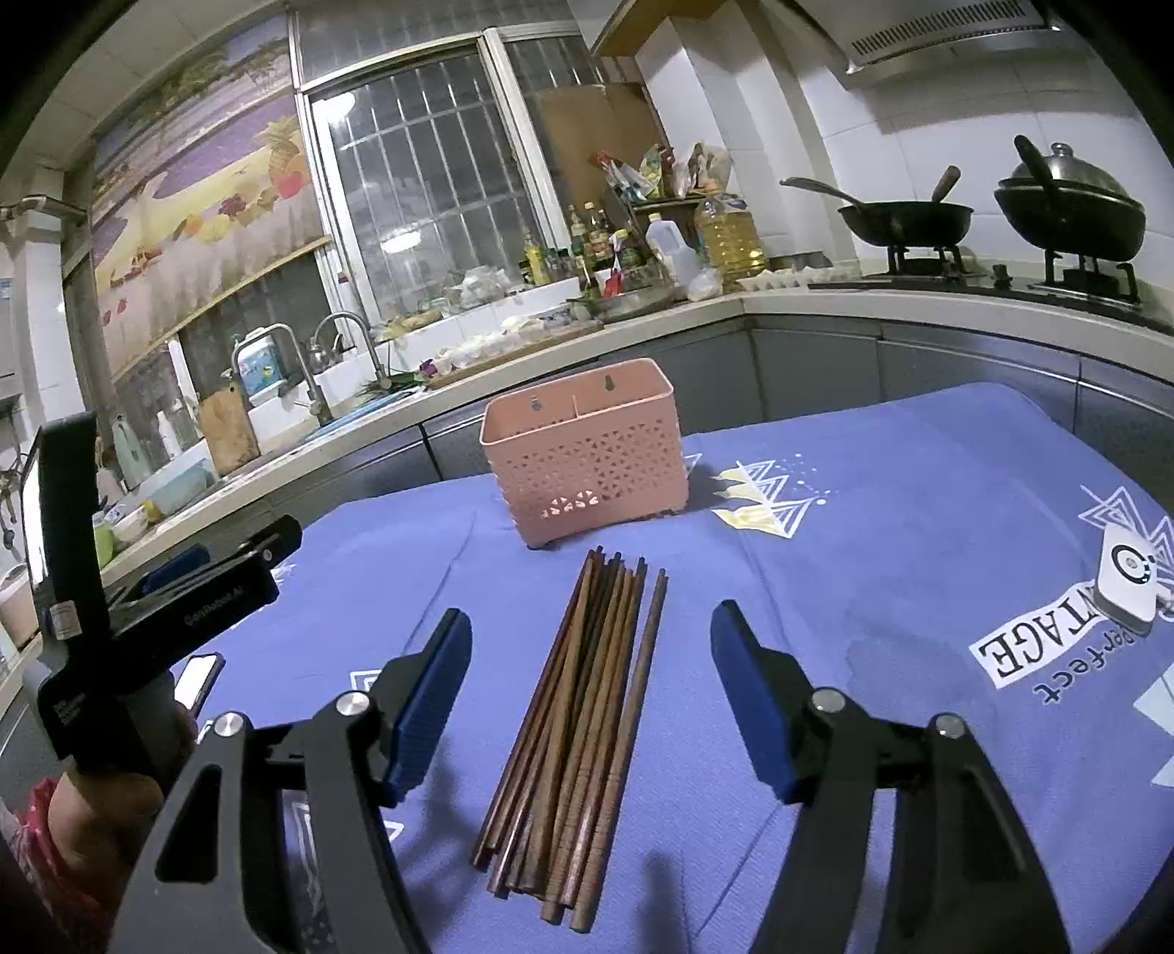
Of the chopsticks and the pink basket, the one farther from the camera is the pink basket.
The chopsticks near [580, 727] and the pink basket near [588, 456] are twenty-two centimetres apart.
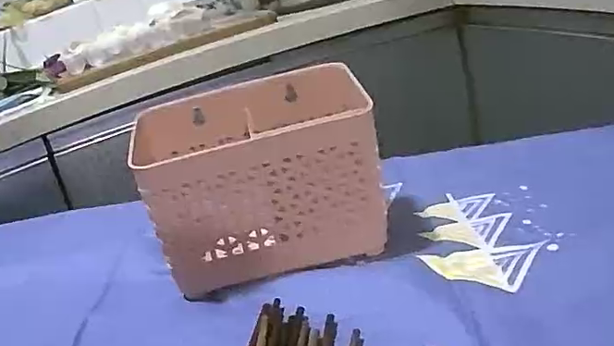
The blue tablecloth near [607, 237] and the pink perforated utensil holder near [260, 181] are twenty-four centimetres apart.
